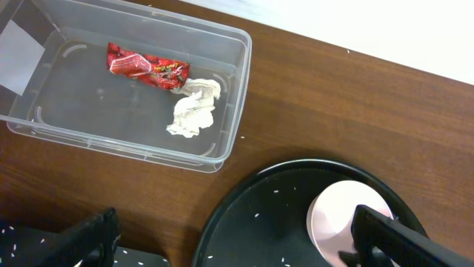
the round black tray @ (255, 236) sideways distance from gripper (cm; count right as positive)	2.6
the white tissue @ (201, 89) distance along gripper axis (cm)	29.4
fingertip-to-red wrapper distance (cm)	33.5
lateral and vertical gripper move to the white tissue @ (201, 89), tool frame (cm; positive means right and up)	-5.6, -3.0
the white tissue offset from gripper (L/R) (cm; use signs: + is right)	-5.6
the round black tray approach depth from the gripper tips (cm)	17.7
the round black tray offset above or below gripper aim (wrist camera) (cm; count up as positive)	-21.6
